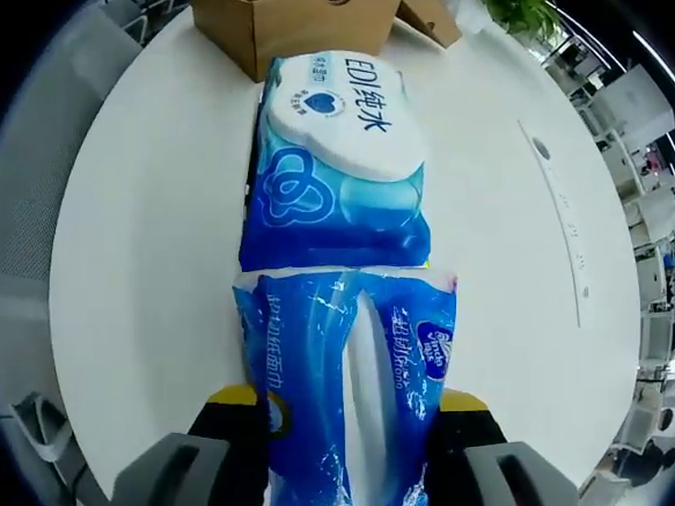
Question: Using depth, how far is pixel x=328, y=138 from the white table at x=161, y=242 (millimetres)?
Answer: around 127 mm

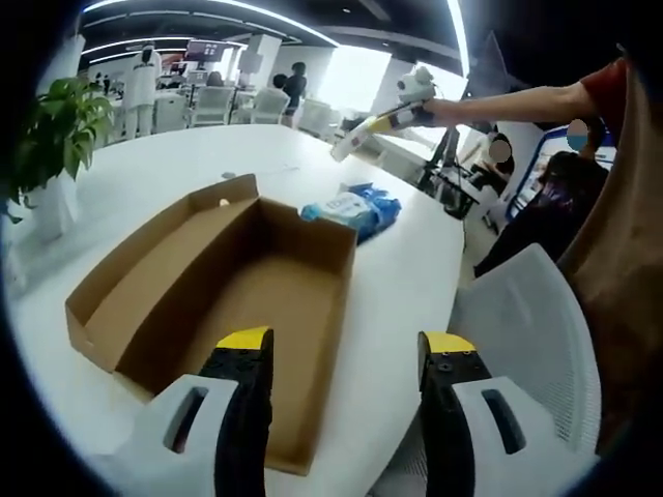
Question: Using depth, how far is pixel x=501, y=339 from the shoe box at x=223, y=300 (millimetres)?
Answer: around 409 mm

